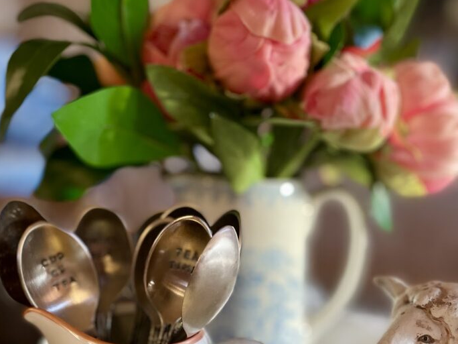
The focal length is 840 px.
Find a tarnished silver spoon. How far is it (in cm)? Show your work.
Position in the image: (107, 259)
Edge pixels: (100, 207), (108, 338)
Span in pixels = √((108 - 100)² + (338 - 207)²) = 131 px
Physical span ≈ 6.4 cm
Depth = focal length · physical span / span in pixels = 840 · 6.4 / 131 = 41.0 cm
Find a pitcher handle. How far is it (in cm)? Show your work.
Position in the image: (351, 263)
Edge pixels: (317, 337), (351, 194)
Span in pixels = √((351 - 317)² + (337 - 194)²) = 147 px
Physical span ≈ 8.8 cm
Depth = focal length · physical span / span in pixels = 840 · 8.8 / 147 = 50.3 cm
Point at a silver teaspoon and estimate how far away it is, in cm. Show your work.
Position in the image: (58, 273)
Edge pixels: (29, 227), (91, 330)
Span in pixels = √((91 - 29)² + (330 - 227)²) = 120 px
Physical span ≈ 5.5 cm
Depth = focal length · physical span / span in pixels = 840 · 5.5 / 120 = 38.5 cm
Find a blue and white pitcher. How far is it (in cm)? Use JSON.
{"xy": [275, 273], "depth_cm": 45.8}
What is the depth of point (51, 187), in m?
0.442
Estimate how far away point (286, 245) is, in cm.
45.9
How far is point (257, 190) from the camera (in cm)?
44.1
